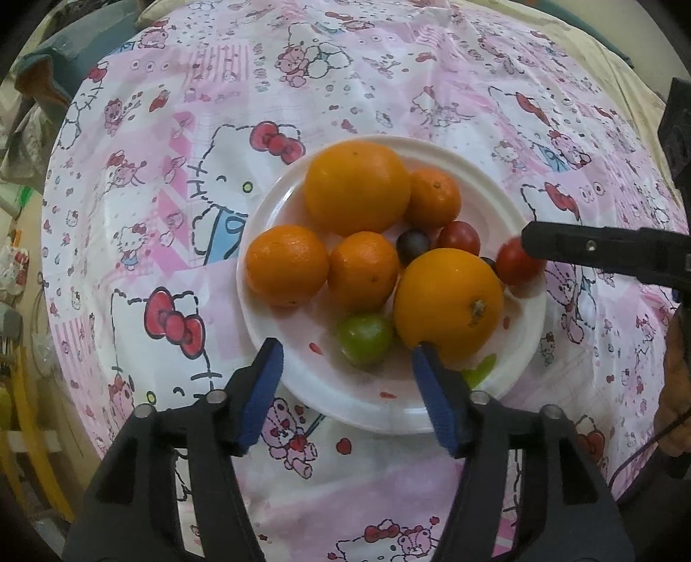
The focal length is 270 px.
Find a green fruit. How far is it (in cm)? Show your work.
Location: (366, 336)
Edges: (340, 346), (393, 329)
Apparent span = sqrt((393 - 340)^2 + (346 - 329)^2) = 56 px
Real span ≈ 2.9 cm
Depth = focal length * real span / apparent span = 270 * 2.9 / 56 = 14.0 cm
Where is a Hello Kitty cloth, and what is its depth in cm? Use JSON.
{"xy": [178, 131], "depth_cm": 17.9}
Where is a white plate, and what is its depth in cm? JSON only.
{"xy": [356, 397], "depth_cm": 12.7}
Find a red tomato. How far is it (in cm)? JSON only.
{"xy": [517, 268], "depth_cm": 13.2}
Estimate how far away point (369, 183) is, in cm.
13.7
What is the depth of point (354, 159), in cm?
13.7
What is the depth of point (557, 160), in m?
0.204
